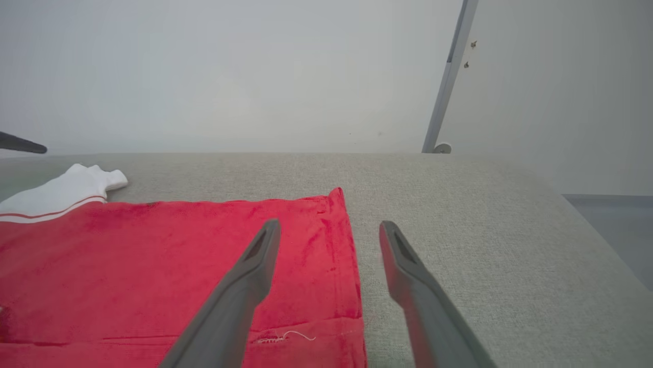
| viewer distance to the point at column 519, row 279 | 21.5 cm |
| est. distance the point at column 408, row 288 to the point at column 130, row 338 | 21.2 cm |
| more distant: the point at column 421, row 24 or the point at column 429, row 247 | the point at column 421, row 24 |
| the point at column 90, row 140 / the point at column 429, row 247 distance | 67.4 cm |
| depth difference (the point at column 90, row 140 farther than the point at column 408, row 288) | 42.7 cm |
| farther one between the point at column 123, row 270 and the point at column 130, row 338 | the point at column 123, row 270 |
